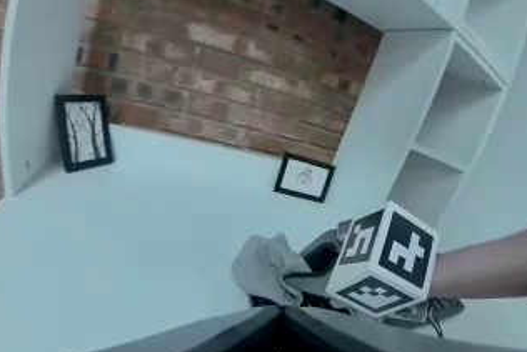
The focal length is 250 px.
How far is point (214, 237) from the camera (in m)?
0.42
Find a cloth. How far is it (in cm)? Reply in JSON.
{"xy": [262, 267], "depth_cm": 33.3}
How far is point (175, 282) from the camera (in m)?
0.30
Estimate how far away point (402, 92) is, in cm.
51.9
